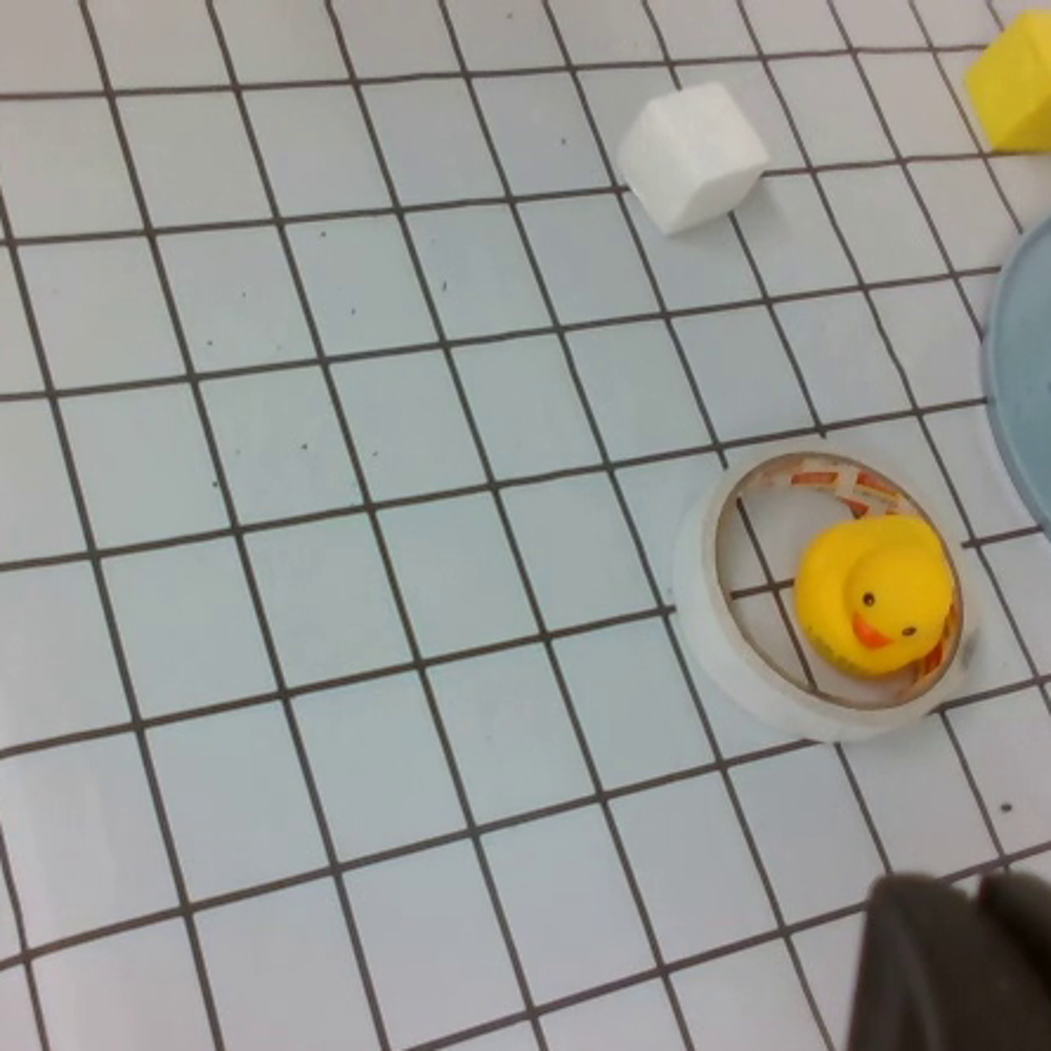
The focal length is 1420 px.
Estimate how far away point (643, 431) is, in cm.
39.0
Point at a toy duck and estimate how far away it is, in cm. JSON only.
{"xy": [877, 577], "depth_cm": 38.2}
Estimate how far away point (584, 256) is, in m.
0.406
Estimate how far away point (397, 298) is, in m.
0.383
